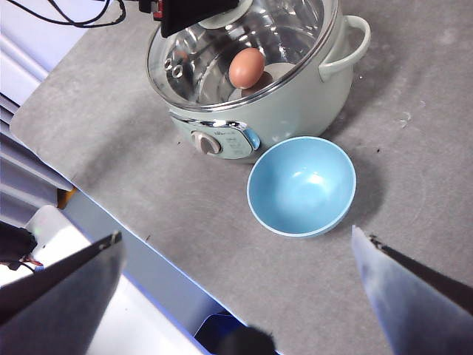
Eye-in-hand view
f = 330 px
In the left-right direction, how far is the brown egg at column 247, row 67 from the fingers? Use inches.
0.3 inches to the right
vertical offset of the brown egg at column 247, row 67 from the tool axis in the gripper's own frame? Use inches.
1.9 inches up
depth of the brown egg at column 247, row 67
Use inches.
about 16.9 inches
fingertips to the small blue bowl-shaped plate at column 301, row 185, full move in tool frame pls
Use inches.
2.9 inches to the right, 3.4 inches down and 10.5 inches forward
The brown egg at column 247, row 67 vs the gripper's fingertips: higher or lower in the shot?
higher
